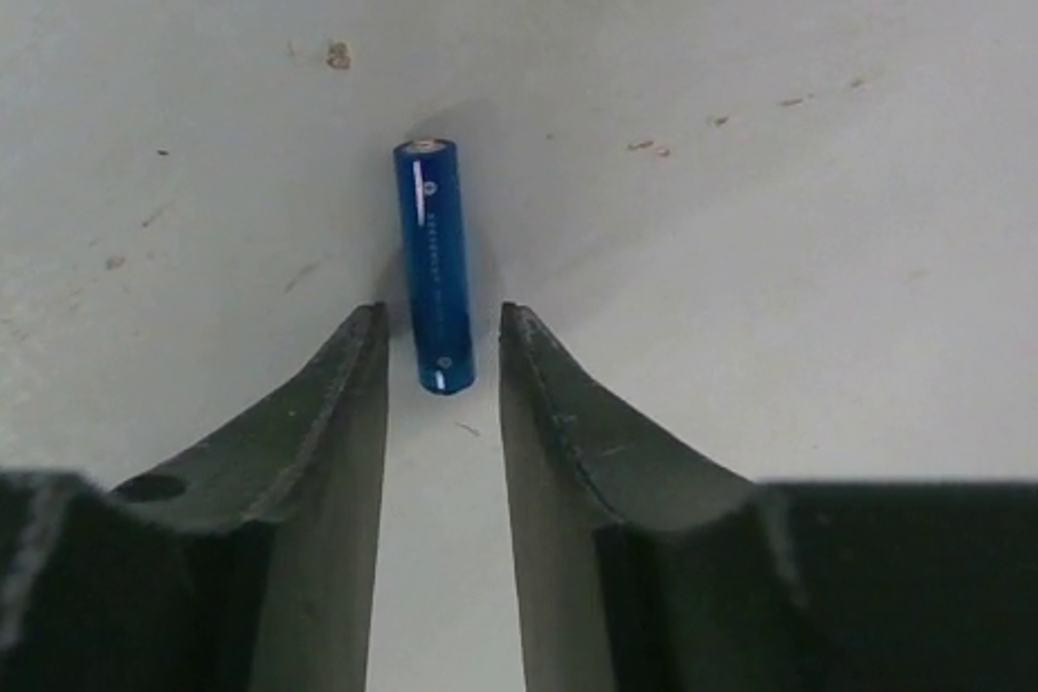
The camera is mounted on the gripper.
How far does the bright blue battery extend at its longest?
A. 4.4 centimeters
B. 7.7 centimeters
A. 4.4 centimeters
